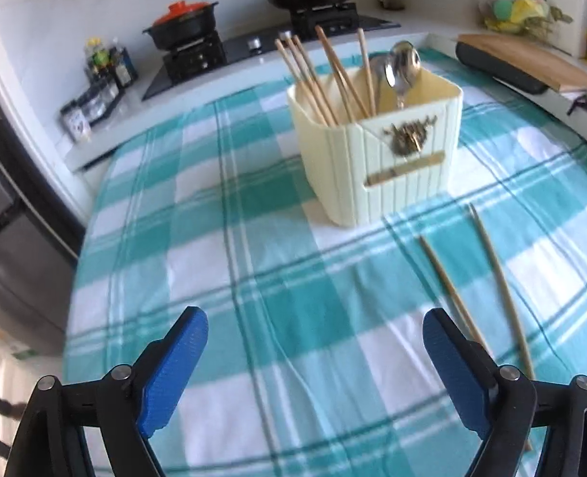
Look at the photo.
Give me the depth of pixel (158, 325). [millimetres] Just the number.
289
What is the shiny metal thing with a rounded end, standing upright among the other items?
A metal spoon
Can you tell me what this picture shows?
A two-fingered gripper hovers over a teal and white checked cloth with two thin sticks and a cream holder of utensils on it, with a stove and pots behind.
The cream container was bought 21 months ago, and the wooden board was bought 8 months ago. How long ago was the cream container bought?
The cream container was bought 21 months ago.
How far from the camera would you say pixel (467, 360) is in millimetres? Just the number.
73
What's the camera depth reading for pixel (264, 250) in millimetres? Just the number.
321
Would the cream utensil holder located at (378, 152) be farther from the viewpoint than the teal checked cloth located at (239, 258)?
No
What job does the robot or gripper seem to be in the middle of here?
It seems to be sorting thin sticks, moving them between the tabletop and a holder.
